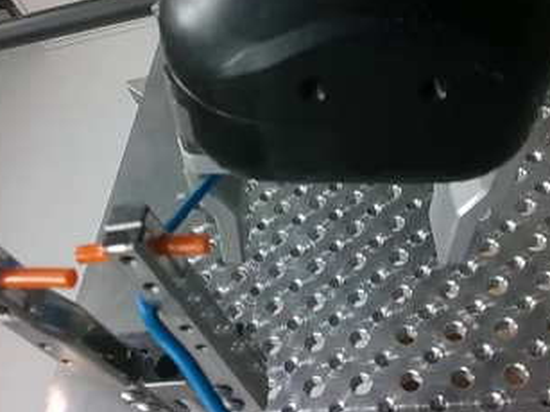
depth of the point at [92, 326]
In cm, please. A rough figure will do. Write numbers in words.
Ten centimetres.
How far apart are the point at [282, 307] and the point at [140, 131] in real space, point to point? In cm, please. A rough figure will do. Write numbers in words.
Eighteen centimetres.
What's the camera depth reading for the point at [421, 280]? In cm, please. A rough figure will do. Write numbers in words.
Twenty-four centimetres.
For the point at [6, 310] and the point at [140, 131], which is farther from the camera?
The point at [140, 131].
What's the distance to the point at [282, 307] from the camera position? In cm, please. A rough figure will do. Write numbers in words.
Twenty-six centimetres.
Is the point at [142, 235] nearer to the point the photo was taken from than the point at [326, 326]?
Yes.
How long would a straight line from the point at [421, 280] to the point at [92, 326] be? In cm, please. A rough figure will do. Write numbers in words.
Seventeen centimetres.
